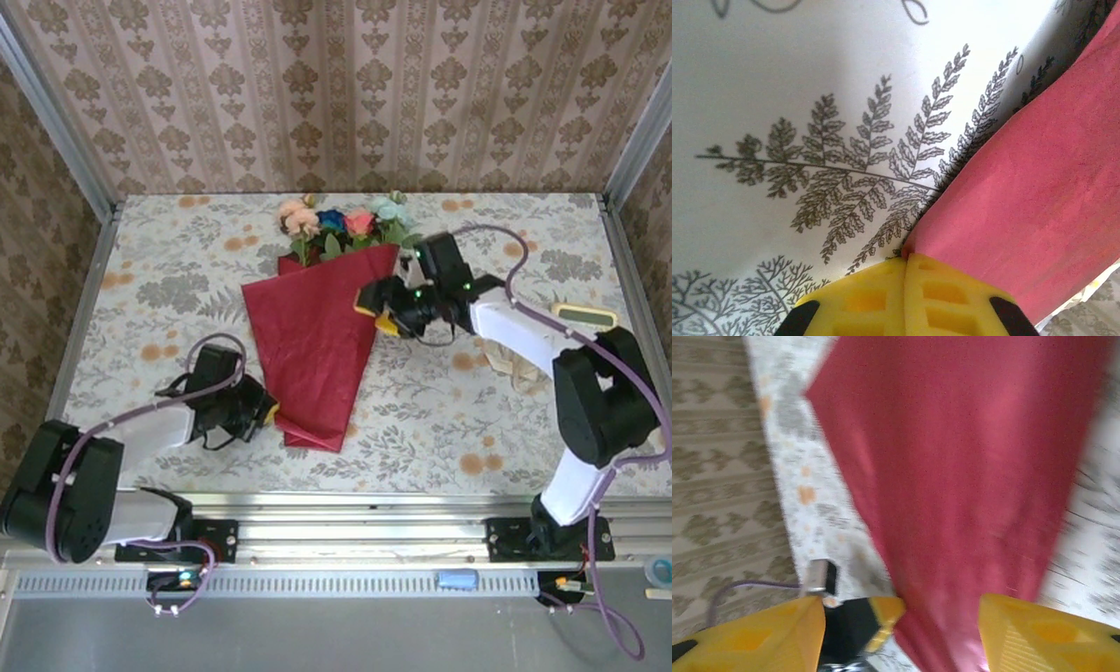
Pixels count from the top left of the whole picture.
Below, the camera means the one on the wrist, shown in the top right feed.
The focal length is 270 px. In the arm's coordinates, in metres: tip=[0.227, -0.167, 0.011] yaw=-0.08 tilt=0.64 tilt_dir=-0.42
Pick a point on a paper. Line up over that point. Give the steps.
Paper: pixel (1022, 189)
Spot straight below the gripper: (903, 268)
Offset right in the image ≈ 0.045 m
Offset up in the image ≈ 0.020 m
Image right, in the arm's axes = (cos(yaw), sin(yaw)) = (cos(-0.08), sin(-0.08)) = (0.997, -0.080)
Image up, in the arm's axes = (-sin(yaw), cos(yaw)) = (0.080, 0.997)
Move = offset right × image right + offset up × image up = 0.045 × (0.997, -0.080) + 0.020 × (0.080, 0.997) = (0.046, 0.016) m
New position = tip + move = (0.227, -0.167) + (0.046, 0.016) = (0.273, -0.151) m
Length of the move = √(0.046² + 0.016²) = 0.049 m
Lined up to begin with (within 0.02 m)? 0.049 ≥ 0.02, so no
